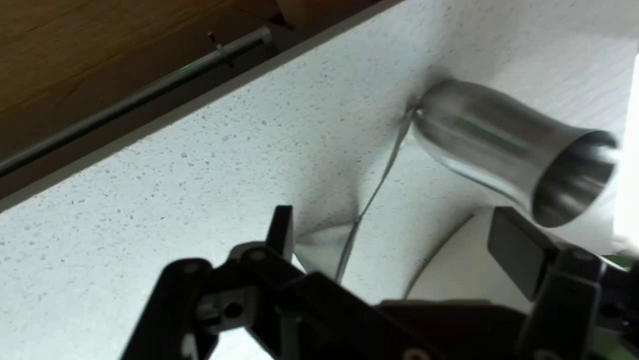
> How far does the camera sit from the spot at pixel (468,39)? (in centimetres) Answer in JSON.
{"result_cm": 34.4}
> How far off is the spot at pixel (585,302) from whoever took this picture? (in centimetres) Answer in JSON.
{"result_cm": 9.0}
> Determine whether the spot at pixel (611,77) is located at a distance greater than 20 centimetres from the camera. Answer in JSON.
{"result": true}
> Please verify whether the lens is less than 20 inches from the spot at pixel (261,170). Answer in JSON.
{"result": true}
